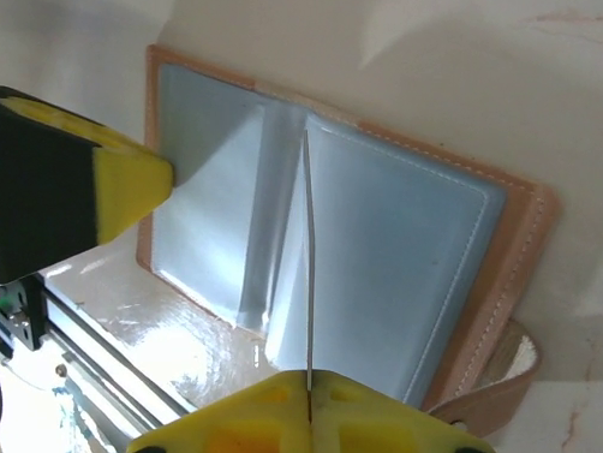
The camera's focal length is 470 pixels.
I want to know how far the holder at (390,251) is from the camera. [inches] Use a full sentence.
The holder at (390,251) appears at a camera distance of 5.5in.
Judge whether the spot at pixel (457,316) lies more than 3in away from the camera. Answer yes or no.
Yes.
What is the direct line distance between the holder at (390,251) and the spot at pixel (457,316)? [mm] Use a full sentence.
The estimated distance from the spot at pixel (457,316) to the holder at (390,251) is 27mm.
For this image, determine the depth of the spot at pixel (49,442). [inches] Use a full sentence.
The range from the camera to the spot at pixel (49,442) is 17.2in.
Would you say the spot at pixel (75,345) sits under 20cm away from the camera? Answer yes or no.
No.
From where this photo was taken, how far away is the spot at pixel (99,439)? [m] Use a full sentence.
Seen from the camera, the spot at pixel (99,439) lies at a depth of 0.334m.
